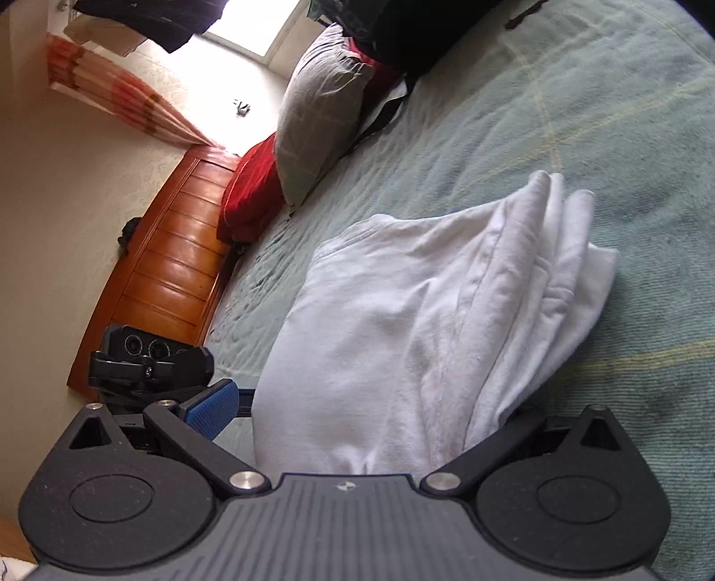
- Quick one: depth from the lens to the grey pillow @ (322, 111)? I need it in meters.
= 0.636
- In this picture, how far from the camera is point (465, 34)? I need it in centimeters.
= 38.1
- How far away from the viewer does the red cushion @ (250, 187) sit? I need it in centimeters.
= 113.1
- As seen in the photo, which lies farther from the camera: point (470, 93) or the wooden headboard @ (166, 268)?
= wooden headboard @ (166, 268)
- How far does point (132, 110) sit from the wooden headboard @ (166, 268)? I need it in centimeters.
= 103.6
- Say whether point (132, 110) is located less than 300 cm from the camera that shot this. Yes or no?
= yes
